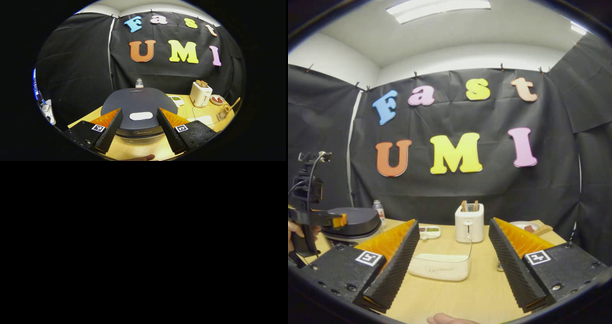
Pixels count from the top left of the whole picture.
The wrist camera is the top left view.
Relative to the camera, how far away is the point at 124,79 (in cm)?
87.3

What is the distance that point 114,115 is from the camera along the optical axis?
10.8 cm

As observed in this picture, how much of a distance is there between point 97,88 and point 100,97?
0.138 meters

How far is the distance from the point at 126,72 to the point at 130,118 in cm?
74.1

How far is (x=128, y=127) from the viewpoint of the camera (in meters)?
0.102

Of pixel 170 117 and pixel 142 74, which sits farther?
pixel 142 74

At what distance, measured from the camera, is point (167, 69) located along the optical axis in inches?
28.21

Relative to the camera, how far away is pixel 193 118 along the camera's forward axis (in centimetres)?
26.0

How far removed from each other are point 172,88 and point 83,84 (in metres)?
1.010

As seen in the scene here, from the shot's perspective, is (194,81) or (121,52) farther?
(121,52)

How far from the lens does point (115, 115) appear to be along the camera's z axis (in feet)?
0.345

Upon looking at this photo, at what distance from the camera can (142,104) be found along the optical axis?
7.07 inches

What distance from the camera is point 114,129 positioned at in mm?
76

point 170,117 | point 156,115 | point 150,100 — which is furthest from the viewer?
point 150,100

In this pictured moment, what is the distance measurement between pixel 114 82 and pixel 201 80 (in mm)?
1089

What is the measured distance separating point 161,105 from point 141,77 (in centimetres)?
64.6

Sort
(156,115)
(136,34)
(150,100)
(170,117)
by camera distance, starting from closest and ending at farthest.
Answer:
(170,117) < (156,115) < (150,100) < (136,34)

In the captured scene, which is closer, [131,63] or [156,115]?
[156,115]

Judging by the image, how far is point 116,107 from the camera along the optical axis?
15.9 cm

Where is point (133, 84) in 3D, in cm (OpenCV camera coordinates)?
(-11.5, 4.3, 84.4)

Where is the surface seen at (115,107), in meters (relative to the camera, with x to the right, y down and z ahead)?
(-0.069, 0.076, 0.161)

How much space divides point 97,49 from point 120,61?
35.6 cm

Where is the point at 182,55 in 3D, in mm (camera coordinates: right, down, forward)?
(432, -310, 638)
